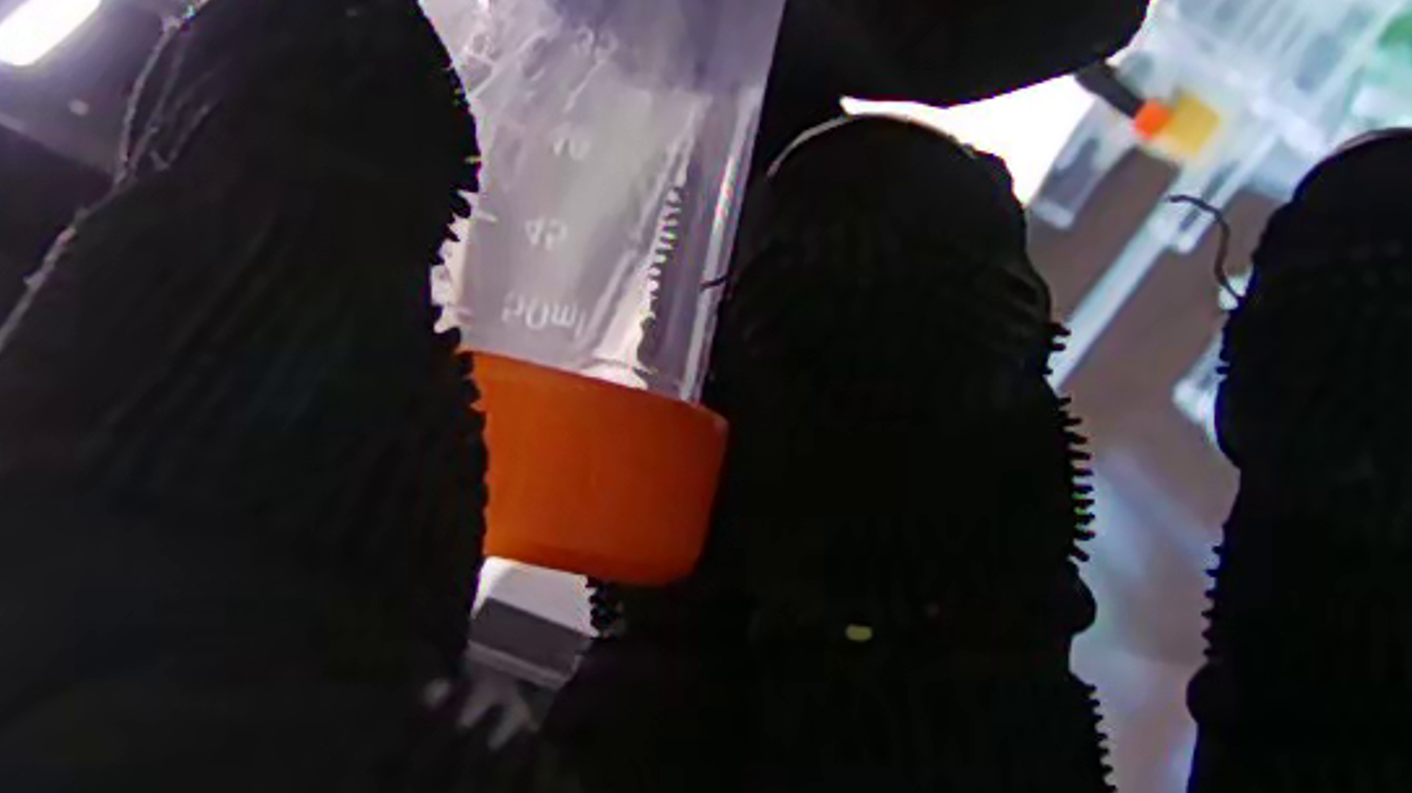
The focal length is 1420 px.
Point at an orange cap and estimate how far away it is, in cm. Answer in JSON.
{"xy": [607, 451], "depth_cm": 11.4}
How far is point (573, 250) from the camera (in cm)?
12.3
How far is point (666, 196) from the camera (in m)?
0.125
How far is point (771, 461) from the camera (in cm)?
12.4
